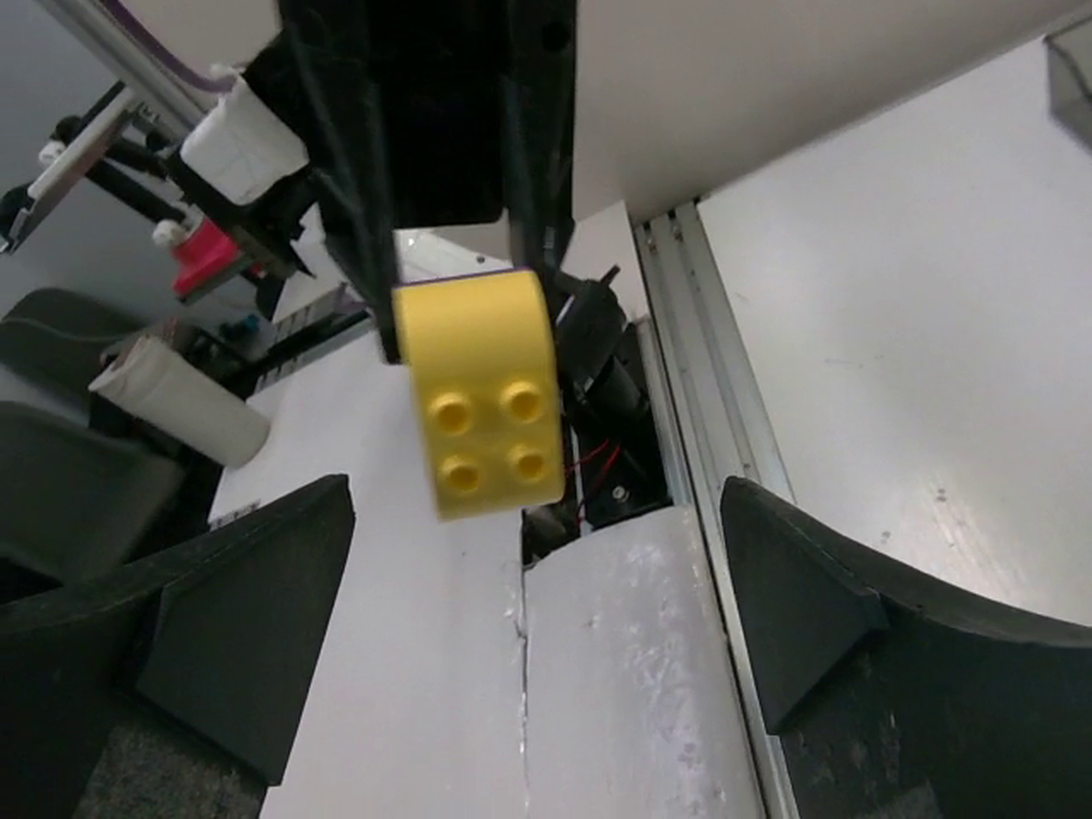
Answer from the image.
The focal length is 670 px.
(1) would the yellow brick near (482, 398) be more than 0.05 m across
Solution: No.
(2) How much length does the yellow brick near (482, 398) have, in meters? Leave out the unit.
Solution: 0.054
